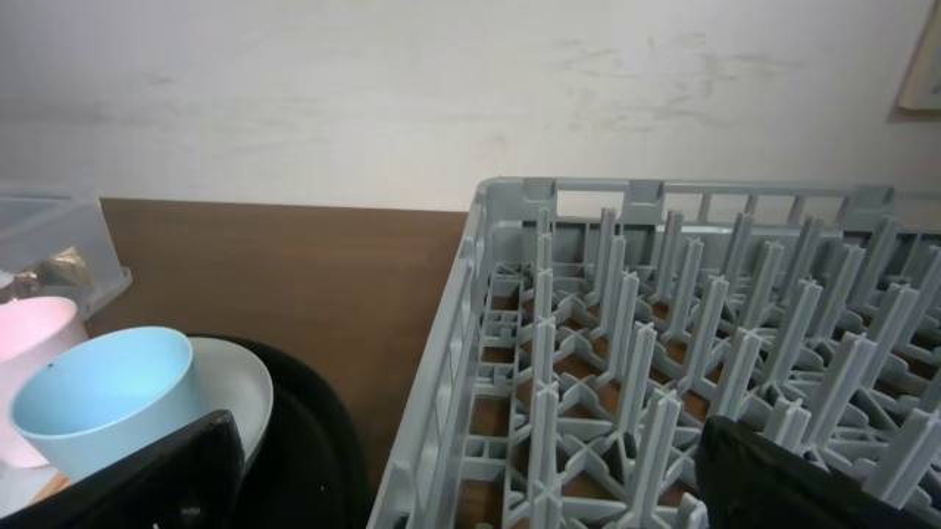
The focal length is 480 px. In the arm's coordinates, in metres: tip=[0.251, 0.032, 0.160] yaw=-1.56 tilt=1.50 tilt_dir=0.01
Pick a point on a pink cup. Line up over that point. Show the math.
Pink cup: pixel (40, 324)
Spot straight below the gripper: below the image
Gap right in the image ≈ -0.258 m
Gap up in the image ≈ 0.164 m
Image right, in the arm's axes = (cos(yaw), sin(yaw)) = (cos(-1.56), sin(-1.56)) = (0.011, -1.000)
Image up, in the arm's axes = (-sin(yaw), cos(yaw)) = (1.000, 0.011)
Move = gap right · image right + gap up · image up = -0.258 · (0.011, -1.000) + 0.164 · (1.000, 0.011) = (0.161, 0.260) m
Goal = tip + move = (0.251, 0.032) + (0.161, 0.260) = (0.412, 0.292) m
Length of the move = √(0.161² + 0.260²) = 0.306 m
Lined up to begin with (within 0.02 m)? 0.306 ≥ 0.02, so no
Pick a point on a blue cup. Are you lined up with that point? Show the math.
Blue cup: pixel (112, 397)
Spot straight below the gripper: below the image
Gap right in the image ≈ -0.204 m
Gap up in the image ≈ 0.130 m
Image right, in the arm's axes = (cos(yaw), sin(yaw)) = (cos(-1.56), sin(-1.56)) = (0.011, -1.000)
Image up, in the arm's axes = (-sin(yaw), cos(yaw)) = (1.000, 0.011)
Move = gap right · image right + gap up · image up = -0.204 · (0.011, -1.000) + 0.130 · (1.000, 0.011) = (0.128, 0.205) m
Goal = tip + move = (0.251, 0.032) + (0.128, 0.205) = (0.379, 0.237) m
Length of the move = √(0.128² + 0.205²) = 0.242 m
Lined up (within 0.02 m)? 0.242 ≥ 0.02, so no
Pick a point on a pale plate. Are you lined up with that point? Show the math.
Pale plate: pixel (233, 375)
Spot straight below the gripper: below the image
Gap right in the image ≈ -0.180 m
Gap up in the image ≈ 0.203 m
Image right, in the arm's axes = (cos(yaw), sin(yaw)) = (cos(-1.56), sin(-1.56)) = (0.011, -1.000)
Image up, in the arm's axes = (-sin(yaw), cos(yaw)) = (1.000, 0.011)
Move = gap right · image right + gap up · image up = -0.180 · (0.011, -1.000) + 0.203 · (1.000, 0.011) = (0.201, 0.182) m
Goal = tip + move = (0.251, 0.032) + (0.201, 0.182) = (0.452, 0.214) m
Length of the move = √(0.201² + 0.182²) = 0.271 m
Lined up (within 0.02 m)? 0.271 ≥ 0.02, so no
